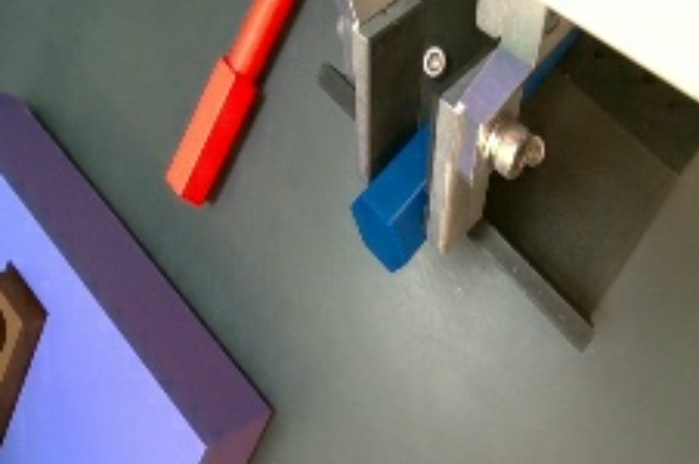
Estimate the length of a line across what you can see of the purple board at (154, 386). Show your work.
Actual size ≈ 11.0 cm
Edges: (26, 386), (252, 386)
Apparent size = 252 − 26 = 226 px
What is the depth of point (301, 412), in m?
0.246
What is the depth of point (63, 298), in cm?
22.7
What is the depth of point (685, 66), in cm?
6.4
